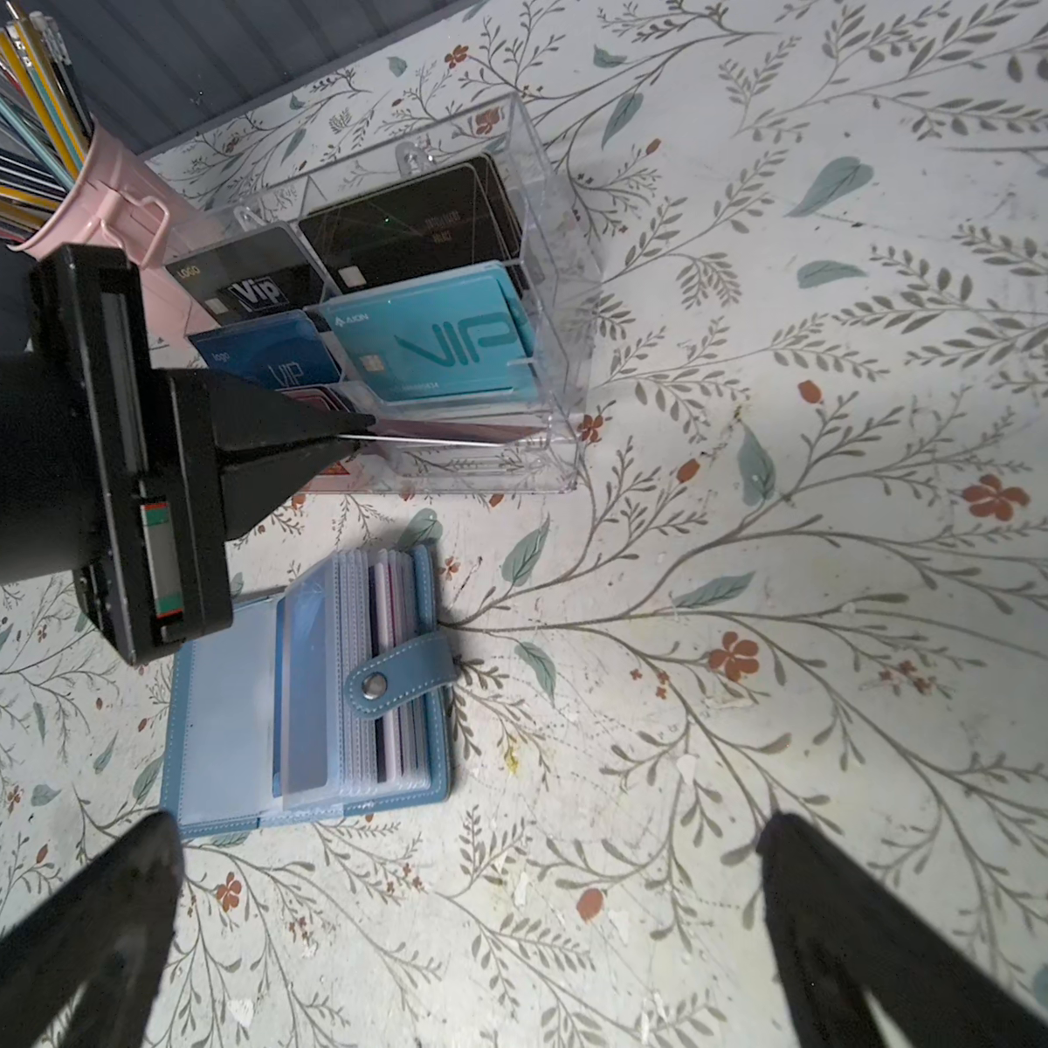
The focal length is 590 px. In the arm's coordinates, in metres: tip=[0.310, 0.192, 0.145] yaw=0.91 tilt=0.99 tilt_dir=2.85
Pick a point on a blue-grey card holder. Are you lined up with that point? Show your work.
Blue-grey card holder: pixel (274, 682)
Spot straight below the gripper: (654, 817)
Gap right in the picture ≈ -0.171 m
Gap up in the picture ≈ 0.053 m
Picture right, in the arm's axes = (cos(yaw), sin(yaw)) = (cos(0.91), sin(0.91)) = (0.614, 0.790)
Picture up, in the arm's axes = (-sin(yaw), cos(yaw)) = (-0.790, 0.614)
Move = gap right * picture right + gap up * picture up = -0.171 * (0.614, 0.790) + 0.053 * (-0.790, 0.614) = (-0.147, -0.103) m
Goal = tip + move = (0.310, 0.192) + (-0.147, -0.103) = (0.163, 0.089) m
Length of the move = sqrt((-0.147)^2 + (-0.103)^2) = 0.179 m
Lined up (within 0.02 m)? 0.179 >= 0.02, so no
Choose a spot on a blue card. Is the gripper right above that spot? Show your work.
Blue card: pixel (437, 336)
Spot straight below the gripper: (654, 817)
Gap right in the picture ≈ -0.052 m
Gap up in the picture ≈ 0.168 m
Picture right, in the arm's axes = (cos(yaw), sin(yaw)) = (cos(0.91), sin(0.91)) = (0.614, 0.790)
Picture up, in the arm's axes = (-sin(yaw), cos(yaw)) = (-0.790, 0.614)
Move = gap right * picture right + gap up * picture up = -0.052 * (0.614, 0.790) + 0.168 * (-0.790, 0.614) = (-0.165, 0.062) m
Goal = tip + move = (0.310, 0.192) + (-0.165, 0.062) = (0.145, 0.254) m
Length of the move = sqrt((-0.165)^2 + 0.062^2) = 0.176 m
Lined up (within 0.02 m)? 0.176 >= 0.02, so no
